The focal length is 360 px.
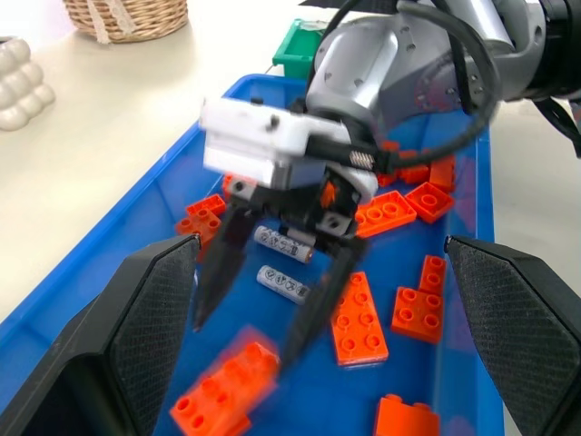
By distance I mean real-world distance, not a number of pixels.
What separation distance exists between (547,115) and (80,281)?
314mm

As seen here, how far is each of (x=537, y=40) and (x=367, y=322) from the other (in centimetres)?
18.0

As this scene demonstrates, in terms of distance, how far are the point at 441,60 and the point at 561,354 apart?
161mm

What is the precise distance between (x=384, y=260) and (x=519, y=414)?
0.19 metres

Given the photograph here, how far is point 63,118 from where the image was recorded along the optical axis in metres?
0.43

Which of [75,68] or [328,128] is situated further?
[75,68]

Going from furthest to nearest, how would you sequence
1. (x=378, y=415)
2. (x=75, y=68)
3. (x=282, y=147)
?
(x=75, y=68) → (x=378, y=415) → (x=282, y=147)

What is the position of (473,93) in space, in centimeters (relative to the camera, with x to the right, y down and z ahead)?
(10.0, -7.0, 18.8)

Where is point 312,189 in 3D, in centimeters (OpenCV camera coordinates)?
(1.3, -1.7, 18.0)

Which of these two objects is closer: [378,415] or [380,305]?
[378,415]

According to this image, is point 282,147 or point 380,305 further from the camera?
point 380,305

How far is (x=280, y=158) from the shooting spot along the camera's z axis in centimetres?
14.4

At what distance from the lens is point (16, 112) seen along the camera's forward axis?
402 mm

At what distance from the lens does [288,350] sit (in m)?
0.17

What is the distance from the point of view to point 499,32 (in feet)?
0.60

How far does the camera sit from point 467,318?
0.292 ft

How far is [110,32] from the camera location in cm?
54.2

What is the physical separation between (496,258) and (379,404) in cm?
13.0

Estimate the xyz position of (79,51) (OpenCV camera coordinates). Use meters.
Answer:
(-0.328, -0.272, 0.553)

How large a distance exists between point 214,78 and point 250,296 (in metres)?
0.35

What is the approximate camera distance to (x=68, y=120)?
429mm

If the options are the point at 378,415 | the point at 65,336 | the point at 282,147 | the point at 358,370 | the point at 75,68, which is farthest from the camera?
the point at 75,68

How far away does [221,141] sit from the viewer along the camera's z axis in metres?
0.15
